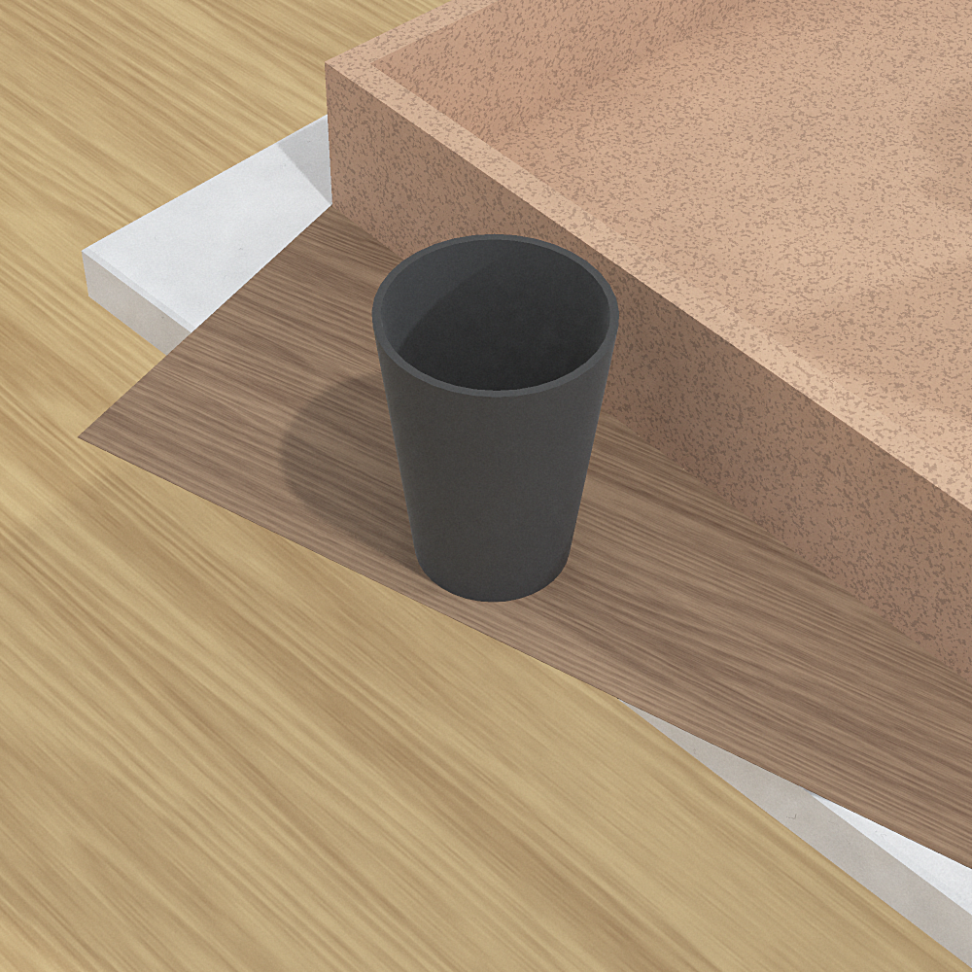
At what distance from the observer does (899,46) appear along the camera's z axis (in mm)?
1019

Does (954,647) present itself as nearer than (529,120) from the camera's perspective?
Yes

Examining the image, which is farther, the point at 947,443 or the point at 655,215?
the point at 655,215

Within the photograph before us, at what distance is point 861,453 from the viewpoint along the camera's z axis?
2.411 ft

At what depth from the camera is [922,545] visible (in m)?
0.734

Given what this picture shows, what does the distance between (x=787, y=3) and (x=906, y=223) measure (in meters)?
0.173

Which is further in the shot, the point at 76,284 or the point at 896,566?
the point at 76,284

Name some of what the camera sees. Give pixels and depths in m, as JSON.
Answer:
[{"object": "cup", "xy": [486, 444], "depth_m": 0.705}]

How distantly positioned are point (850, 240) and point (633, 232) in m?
0.093

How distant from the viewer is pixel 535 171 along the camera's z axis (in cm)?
94.9

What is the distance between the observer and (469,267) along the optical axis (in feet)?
2.451

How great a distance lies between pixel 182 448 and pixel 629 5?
313 millimetres

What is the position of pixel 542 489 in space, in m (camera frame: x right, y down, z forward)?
(0.019, 0.001, 0.730)

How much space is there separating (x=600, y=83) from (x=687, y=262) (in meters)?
0.134

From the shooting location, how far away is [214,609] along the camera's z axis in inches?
64.74

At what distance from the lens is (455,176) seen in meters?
0.847

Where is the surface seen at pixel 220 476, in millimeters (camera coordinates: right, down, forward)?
(-102, -4, 819)

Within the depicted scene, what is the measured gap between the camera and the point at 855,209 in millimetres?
932
